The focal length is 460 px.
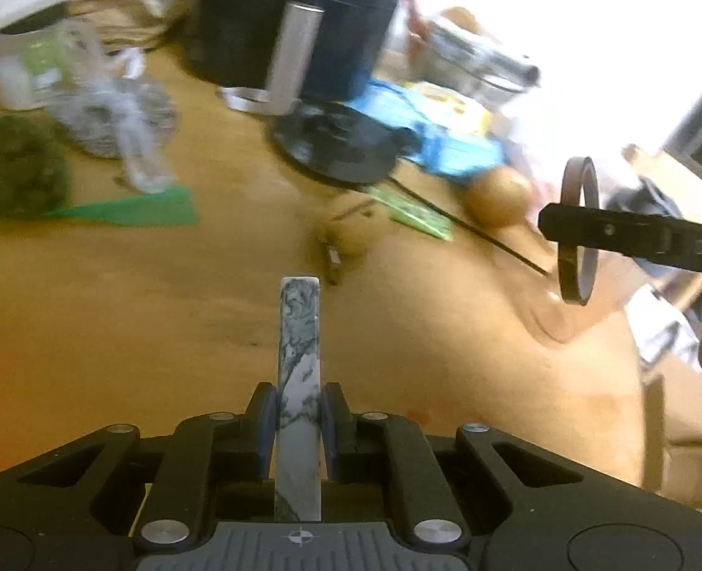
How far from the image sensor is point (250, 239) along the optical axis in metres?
0.406

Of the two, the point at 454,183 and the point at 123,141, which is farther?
the point at 454,183

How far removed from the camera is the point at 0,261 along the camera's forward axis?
0.989 ft

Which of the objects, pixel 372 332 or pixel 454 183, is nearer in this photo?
pixel 372 332

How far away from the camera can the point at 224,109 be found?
1.651ft

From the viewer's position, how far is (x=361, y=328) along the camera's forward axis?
394mm

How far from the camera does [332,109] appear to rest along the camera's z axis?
0.541m

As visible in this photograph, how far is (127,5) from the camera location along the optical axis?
0.515m

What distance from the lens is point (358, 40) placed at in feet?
1.627

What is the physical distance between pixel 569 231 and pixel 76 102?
456mm

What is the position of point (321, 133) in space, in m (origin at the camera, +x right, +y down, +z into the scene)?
(-0.031, -0.170, 0.498)

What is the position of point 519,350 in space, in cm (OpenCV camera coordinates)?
(17.3, 6.5, 44.8)

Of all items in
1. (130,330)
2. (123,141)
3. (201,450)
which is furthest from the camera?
(123,141)

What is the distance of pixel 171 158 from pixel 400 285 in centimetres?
26.1

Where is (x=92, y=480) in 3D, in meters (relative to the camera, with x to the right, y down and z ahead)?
(-0.045, 0.035, 0.067)

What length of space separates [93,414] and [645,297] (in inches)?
30.74

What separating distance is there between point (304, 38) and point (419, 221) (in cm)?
22.5

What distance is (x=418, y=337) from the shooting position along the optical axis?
1.346 feet

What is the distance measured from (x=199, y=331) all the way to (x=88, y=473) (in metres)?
0.279

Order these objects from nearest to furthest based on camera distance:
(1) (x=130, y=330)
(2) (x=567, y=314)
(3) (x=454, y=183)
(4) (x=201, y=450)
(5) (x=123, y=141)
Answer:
(4) (x=201, y=450), (1) (x=130, y=330), (5) (x=123, y=141), (2) (x=567, y=314), (3) (x=454, y=183)

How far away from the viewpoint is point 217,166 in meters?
0.446

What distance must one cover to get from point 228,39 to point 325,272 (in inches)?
12.01

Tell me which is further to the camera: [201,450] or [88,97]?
[88,97]
